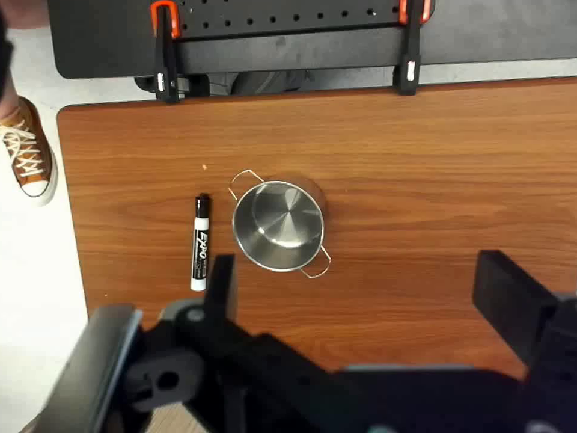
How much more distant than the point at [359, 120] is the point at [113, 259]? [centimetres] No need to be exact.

It's 10 cm deeper.

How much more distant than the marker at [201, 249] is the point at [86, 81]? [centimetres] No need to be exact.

It's 78 cm deeper.

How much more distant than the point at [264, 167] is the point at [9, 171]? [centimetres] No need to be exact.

It's 92 cm deeper.

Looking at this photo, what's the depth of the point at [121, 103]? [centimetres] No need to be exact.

It's 53 cm away.

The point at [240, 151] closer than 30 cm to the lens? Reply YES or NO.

NO.

